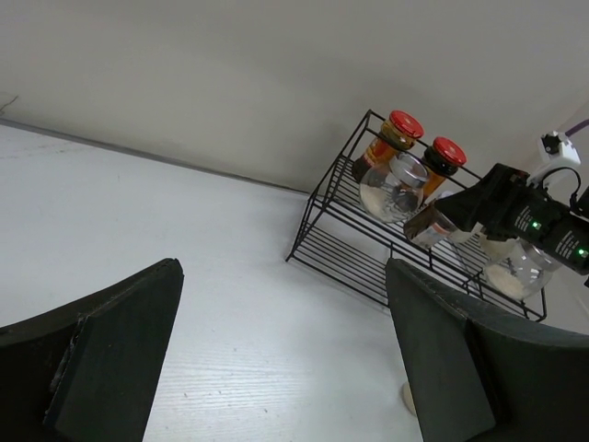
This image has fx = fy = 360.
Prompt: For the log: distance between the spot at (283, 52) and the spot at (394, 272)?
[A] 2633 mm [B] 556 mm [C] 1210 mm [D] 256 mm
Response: B

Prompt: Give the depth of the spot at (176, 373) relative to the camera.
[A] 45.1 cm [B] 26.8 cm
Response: A

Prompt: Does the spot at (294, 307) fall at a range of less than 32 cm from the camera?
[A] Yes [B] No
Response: B

